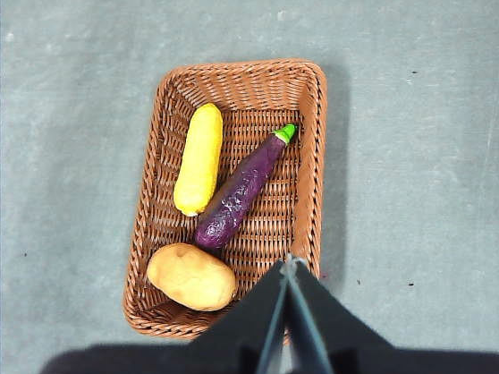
width (the potato located at (191, 277)): 5.4 centimeters.
line length the potato located at (191, 277) to the eggplant located at (242, 190): 10.0 centimeters.
the eggplant located at (242, 190) - width: 3.4 centimeters.
object length the eggplant located at (242, 190): 14.9 centimeters.
